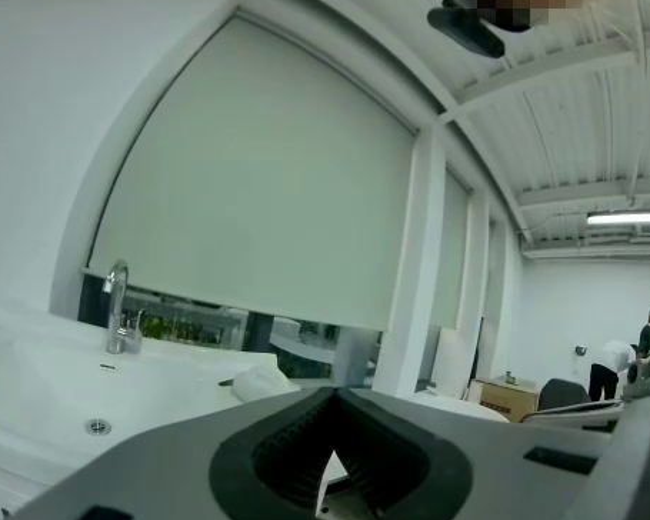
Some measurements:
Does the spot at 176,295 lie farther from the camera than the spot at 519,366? Nope.
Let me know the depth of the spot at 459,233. 1.93 m.
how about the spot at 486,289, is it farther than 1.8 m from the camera Yep.
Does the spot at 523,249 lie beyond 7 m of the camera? Nope.
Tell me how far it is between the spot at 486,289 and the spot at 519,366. 1.82 m.
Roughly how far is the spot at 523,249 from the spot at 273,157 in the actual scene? 4.16 m.
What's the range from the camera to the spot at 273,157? 0.97 m.
